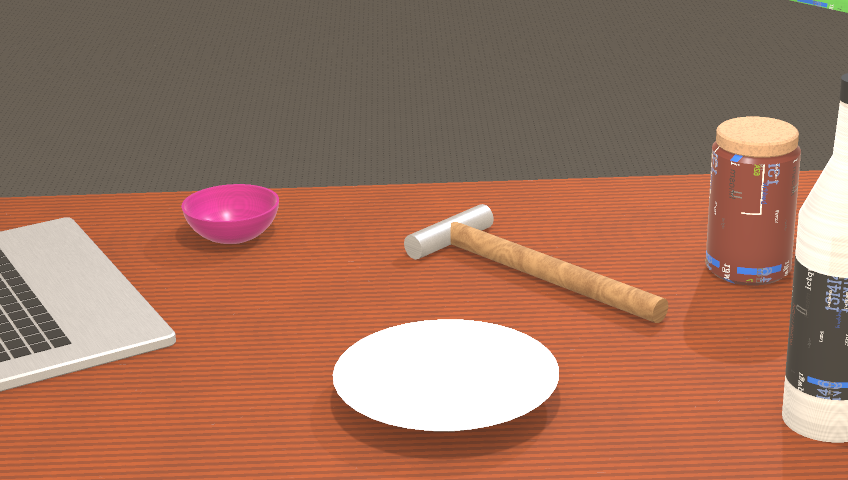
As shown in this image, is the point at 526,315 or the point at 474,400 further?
the point at 526,315

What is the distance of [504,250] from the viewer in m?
1.563

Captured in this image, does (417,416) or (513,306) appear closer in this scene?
(417,416)

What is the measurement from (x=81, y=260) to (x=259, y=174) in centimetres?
225.0

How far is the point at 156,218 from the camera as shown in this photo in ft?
5.621

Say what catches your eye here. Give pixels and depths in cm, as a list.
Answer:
- hammer (531, 262): 153.8 cm
- plate (446, 375): 136.4 cm

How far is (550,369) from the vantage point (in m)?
1.332

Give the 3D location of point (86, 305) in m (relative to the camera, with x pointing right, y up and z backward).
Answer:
(-0.330, -0.064, -1.491)

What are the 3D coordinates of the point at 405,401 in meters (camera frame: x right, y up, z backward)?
(-0.016, -0.140, -1.324)

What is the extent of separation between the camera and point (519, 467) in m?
1.232

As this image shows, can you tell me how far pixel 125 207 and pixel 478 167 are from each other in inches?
84.64

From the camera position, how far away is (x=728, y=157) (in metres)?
1.477

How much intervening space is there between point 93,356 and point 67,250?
0.245 m

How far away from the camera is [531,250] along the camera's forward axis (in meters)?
1.550

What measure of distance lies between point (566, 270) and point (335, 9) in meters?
3.794

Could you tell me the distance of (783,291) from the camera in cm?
150.8

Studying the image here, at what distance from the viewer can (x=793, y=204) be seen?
149.8 centimetres

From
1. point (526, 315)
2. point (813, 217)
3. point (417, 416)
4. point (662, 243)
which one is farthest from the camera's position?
point (662, 243)
